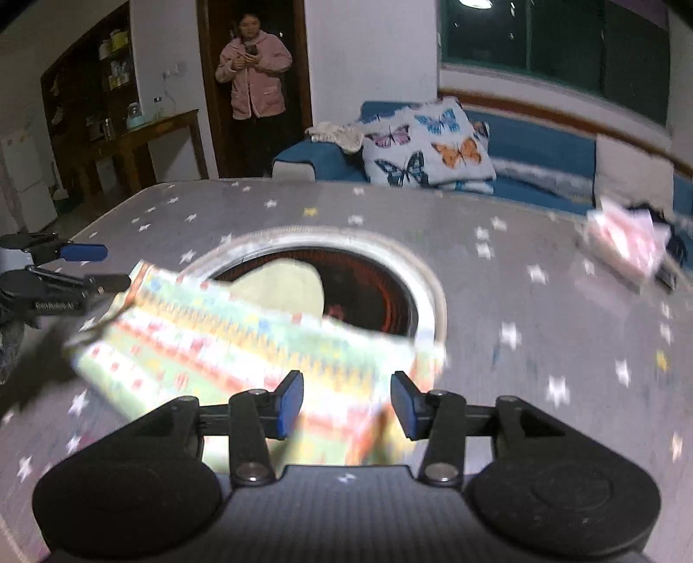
**Find the distance between pixel column 553, row 253 and the camera.**
1.2ft

**How much more distant from the viewpoint is pixel column 312, row 110 than pixel column 390, row 172?**
1.6ft

**Compare pixel column 205, row 97 with pixel column 341, row 174: which one is closer to the camera?**
Pixel column 341, row 174

**What's the camera's distance to pixel column 138, row 182?**
5.5ft

